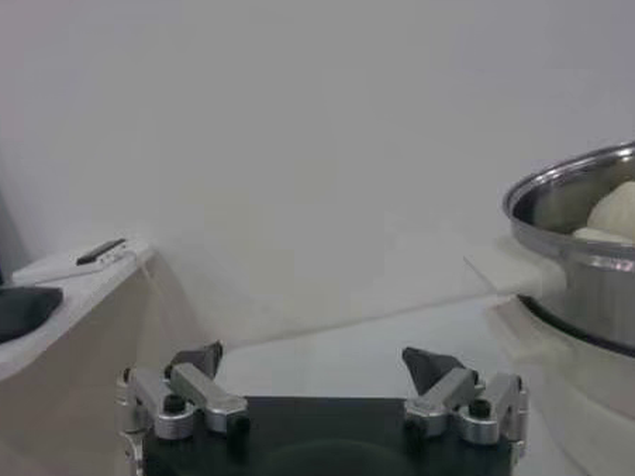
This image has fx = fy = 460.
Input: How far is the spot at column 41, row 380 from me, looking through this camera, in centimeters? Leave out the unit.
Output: 81.2
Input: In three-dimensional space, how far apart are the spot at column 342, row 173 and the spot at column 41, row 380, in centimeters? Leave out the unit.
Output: 65.7
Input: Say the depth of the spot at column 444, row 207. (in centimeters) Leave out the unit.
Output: 68.2
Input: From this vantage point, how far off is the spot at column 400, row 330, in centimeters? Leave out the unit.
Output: 67.9
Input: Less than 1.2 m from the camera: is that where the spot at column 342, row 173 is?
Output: Yes
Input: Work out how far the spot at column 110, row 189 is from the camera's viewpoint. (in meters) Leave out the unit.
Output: 0.709
